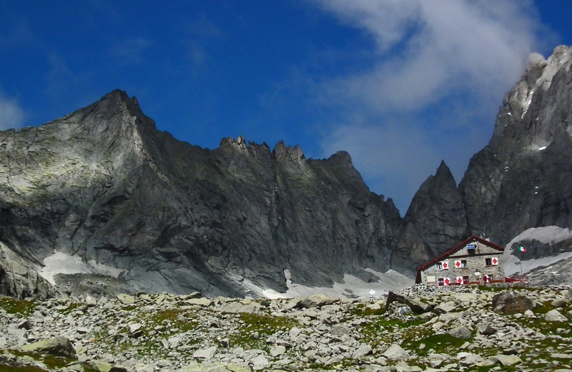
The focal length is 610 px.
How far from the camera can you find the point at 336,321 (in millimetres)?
60283

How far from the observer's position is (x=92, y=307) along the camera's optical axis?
68.3m

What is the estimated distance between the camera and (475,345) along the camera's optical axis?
154 feet

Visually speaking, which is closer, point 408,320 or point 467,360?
point 467,360

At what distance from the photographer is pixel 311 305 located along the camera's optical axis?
233 feet

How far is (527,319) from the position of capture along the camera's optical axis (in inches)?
2081

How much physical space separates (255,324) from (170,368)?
13.9 metres

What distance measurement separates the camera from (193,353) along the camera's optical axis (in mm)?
50003

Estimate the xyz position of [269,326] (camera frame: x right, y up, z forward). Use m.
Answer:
(-1.62, -13.45, 57.87)

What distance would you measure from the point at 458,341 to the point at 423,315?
30.7 feet

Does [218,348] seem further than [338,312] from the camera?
No

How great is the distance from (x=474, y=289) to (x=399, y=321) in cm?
2407

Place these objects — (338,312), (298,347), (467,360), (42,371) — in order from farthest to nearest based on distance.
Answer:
(338,312), (298,347), (467,360), (42,371)

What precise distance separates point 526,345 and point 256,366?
20.4 m

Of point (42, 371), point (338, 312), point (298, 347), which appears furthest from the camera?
point (338, 312)

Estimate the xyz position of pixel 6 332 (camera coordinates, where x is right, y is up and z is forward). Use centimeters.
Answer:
(-2774, -1457, 5896)

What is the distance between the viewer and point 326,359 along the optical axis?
4736 cm

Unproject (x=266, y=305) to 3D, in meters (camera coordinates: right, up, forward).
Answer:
(-2.40, -14.27, 72.00)

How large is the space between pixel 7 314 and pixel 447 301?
1869 inches

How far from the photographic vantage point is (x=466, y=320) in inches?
2134

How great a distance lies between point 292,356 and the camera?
1906 inches

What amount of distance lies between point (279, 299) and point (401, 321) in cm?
2208

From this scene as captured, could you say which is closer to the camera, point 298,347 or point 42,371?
point 42,371
